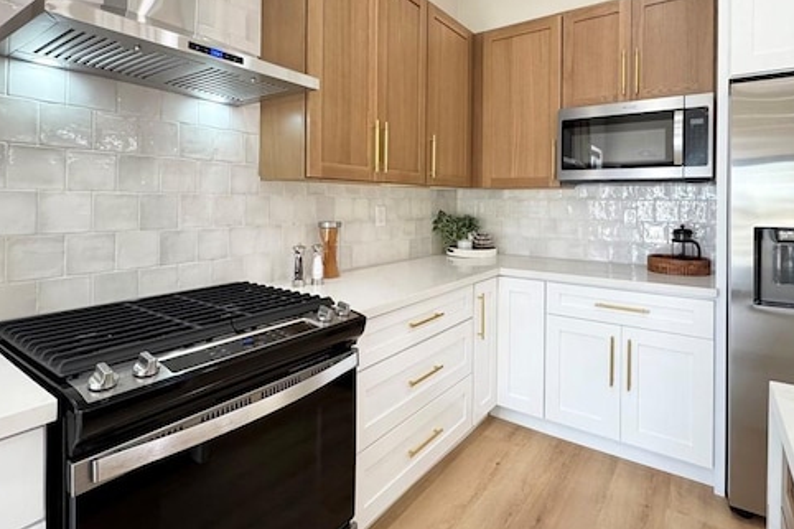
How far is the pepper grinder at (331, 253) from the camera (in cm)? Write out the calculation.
Endpoints: (330, 220), (330, 279)
Real size: about 27.9 cm
Size in the image = 279 - 220 = 59 px
Focal length: about 450 px
Distance from the camera = focal length * real size / size in the image = 450 * 27.9 / 59 = 212.8 cm
